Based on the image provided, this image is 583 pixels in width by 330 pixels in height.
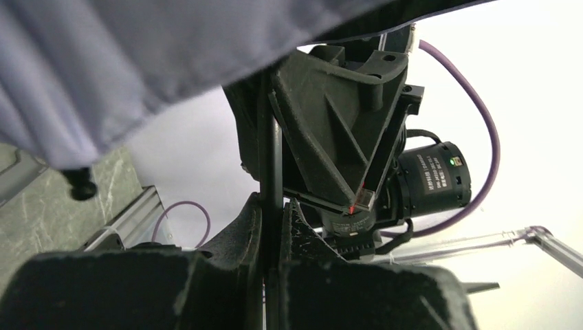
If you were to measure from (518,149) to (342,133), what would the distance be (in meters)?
0.79

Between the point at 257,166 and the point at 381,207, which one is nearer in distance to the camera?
the point at 257,166

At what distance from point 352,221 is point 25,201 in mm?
427

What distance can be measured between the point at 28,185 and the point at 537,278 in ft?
3.26

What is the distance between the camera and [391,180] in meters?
0.24

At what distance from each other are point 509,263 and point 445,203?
0.66 metres

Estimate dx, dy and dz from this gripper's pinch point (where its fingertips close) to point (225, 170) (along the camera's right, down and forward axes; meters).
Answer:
(-0.148, -0.008, 0.557)

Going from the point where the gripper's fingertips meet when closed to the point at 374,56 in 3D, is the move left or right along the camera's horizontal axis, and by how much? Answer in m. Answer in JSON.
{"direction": "right", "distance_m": 0.055}

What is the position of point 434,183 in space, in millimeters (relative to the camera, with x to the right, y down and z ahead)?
(109, 13, 225)

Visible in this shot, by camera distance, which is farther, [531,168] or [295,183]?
[531,168]

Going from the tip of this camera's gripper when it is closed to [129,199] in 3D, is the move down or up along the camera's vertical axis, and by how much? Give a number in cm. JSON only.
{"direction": "down", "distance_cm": 5.0}

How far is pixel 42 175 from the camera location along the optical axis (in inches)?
16.49

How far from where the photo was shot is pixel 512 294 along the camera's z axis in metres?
0.68

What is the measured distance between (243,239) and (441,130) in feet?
2.38

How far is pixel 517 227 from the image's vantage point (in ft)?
2.60

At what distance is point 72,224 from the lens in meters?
0.46

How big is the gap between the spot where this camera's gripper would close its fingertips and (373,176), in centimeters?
5.8

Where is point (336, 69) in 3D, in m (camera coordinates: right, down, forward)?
(0.019, -0.040, 0.121)

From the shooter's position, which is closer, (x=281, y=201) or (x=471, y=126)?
(x=281, y=201)

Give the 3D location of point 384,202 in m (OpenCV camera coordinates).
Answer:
(0.081, 0.031, 0.255)

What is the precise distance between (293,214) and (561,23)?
0.81m

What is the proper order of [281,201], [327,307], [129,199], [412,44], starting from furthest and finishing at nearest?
[129,199] > [412,44] > [281,201] > [327,307]

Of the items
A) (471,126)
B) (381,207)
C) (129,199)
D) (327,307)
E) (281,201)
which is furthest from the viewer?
(471,126)

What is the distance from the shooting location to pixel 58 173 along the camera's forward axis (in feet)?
1.46

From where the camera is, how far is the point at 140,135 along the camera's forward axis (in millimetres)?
667

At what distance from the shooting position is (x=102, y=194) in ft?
1.76

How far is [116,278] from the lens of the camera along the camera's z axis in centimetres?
3.3
